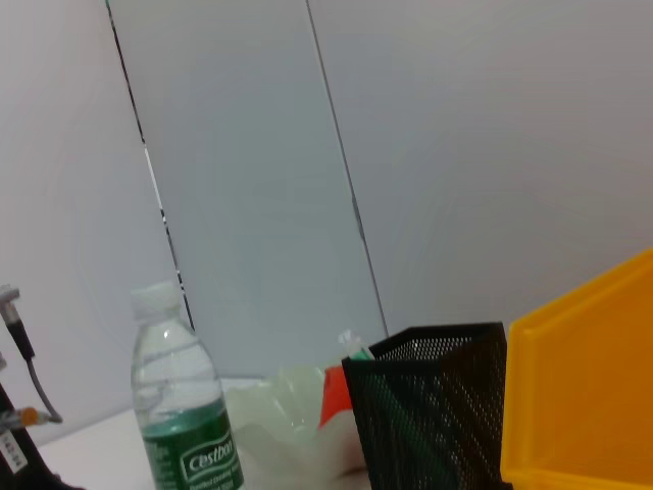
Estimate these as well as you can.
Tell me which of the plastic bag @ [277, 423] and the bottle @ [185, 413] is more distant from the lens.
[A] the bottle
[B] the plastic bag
B
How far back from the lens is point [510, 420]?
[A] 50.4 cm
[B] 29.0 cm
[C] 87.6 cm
B
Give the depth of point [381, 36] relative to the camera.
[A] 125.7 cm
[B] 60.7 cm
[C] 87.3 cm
B
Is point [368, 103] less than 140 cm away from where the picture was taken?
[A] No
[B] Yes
B
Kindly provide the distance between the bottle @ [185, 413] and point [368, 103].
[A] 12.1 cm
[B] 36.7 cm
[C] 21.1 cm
B
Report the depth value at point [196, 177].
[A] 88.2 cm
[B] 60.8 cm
A
